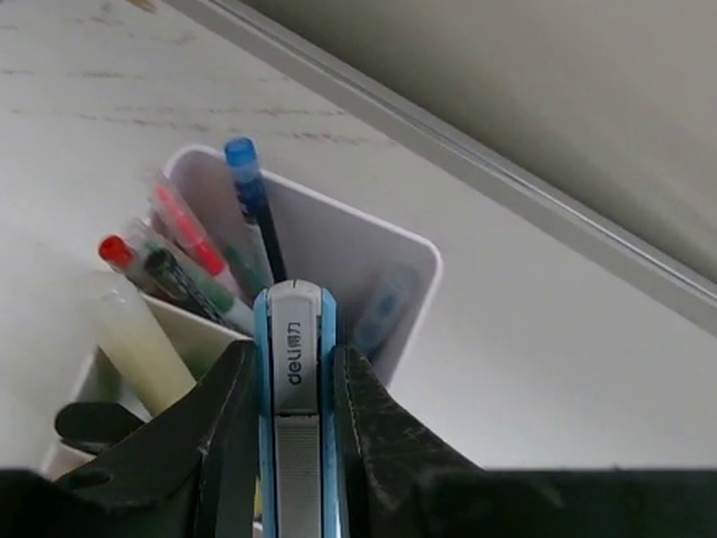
What's the difference between how far the spot at pixel 688,123 is and how far the spot at pixel 422,284 is from the camera? Measure in cm.

14.8 cm

The spot at pixel 388,315 — depth? Measure in cm.

23.6 cm

Any idea how far the spot at pixel 422,284 is from the spot at pixel 470,258? Measure in cm.

16.4 cm

